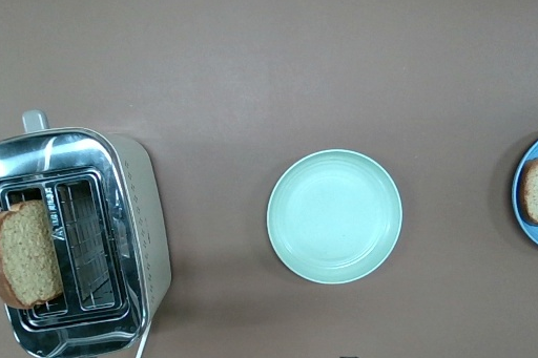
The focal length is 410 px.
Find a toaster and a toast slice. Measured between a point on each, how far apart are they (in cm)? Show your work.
Toaster: at (94, 182), depth ≈ 42.1 cm
Toast slice: at (19, 244), depth ≈ 40.4 cm
Difference across the image ≈ 9.4 cm
Depth difference = 42.1 - 40.4 = 1.7 cm
Total distance = √(difference across the image² + depth difference²) = √(9.4² + 1.7²) = 9.6 cm
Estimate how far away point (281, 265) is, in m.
0.625
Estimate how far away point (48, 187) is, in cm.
41.9
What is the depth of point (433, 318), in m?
0.640
